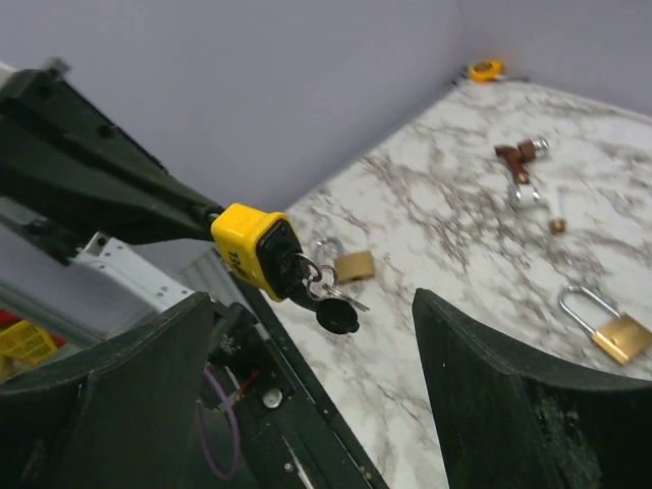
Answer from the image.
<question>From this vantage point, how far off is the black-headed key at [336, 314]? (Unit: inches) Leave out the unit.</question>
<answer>8.3</answer>
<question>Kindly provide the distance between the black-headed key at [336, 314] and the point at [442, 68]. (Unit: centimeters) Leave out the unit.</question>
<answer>90.6</answer>
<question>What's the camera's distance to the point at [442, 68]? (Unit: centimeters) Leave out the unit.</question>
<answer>94.5</answer>
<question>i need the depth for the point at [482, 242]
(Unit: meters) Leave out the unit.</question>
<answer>0.653</answer>
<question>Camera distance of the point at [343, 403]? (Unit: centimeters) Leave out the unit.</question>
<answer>57.3</answer>
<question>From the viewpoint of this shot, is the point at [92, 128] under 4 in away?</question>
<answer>No.</answer>
